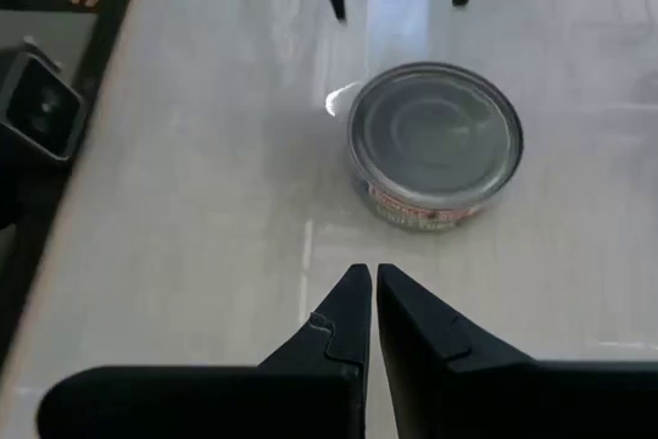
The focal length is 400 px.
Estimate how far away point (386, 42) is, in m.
0.267
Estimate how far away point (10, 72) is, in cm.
19.0
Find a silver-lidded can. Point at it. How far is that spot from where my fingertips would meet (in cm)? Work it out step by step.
Where the fingertips would meet: at (382, 287), depth ~ 10.9 cm
Silver-lidded can: at (435, 138), depth ~ 19.4 cm
Ahead = object depth - fingertip depth = 19.4 - 10.9 = 8.5 cm
Right of the fingertips ~ 3.4 cm
Down from the fingertips ~ -5.8 cm
Distance = sqrt(ahead**2 + right**2 + down**2) = sqrt(8.5**2 + 3.4**2 + (-5.8)**2) = 10.8 cm
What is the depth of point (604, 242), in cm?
20.8
